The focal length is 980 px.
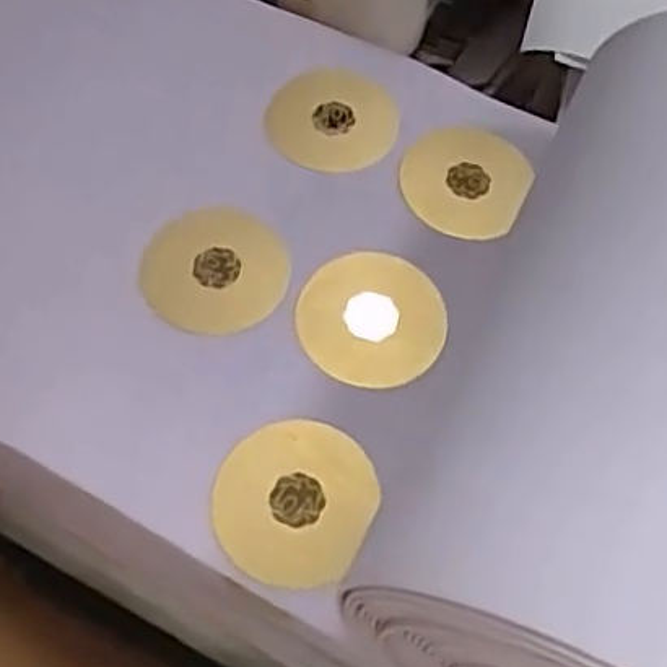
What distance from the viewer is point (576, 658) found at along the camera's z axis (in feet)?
0.828

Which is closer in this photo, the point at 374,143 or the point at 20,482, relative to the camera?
the point at 20,482

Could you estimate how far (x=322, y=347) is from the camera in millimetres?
391

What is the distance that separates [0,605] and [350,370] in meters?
0.193

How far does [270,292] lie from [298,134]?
96mm

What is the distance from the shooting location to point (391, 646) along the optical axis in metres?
0.316

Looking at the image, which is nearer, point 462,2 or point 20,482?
point 20,482

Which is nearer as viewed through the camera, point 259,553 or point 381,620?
point 381,620

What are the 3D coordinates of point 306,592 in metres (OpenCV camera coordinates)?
(-0.009, 0.088, 0.346)

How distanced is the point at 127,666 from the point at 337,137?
25.0 centimetres

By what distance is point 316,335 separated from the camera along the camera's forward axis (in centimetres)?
39.2

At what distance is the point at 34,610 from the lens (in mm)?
444

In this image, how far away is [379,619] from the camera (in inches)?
11.41

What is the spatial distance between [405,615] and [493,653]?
2.5cm

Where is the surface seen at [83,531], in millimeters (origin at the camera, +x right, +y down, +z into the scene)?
(-97, 76, 392)

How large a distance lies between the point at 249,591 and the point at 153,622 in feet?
0.354

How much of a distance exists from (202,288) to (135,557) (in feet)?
0.349

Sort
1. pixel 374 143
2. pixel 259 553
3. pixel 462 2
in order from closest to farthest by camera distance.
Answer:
pixel 259 553 < pixel 374 143 < pixel 462 2

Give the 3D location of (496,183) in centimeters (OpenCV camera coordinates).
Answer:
(7.3, -6.7, 43.0)

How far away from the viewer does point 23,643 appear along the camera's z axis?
0.437 meters

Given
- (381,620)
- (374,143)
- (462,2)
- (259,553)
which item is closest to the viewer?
(381,620)

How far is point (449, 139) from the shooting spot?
1.443ft

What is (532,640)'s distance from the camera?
254mm
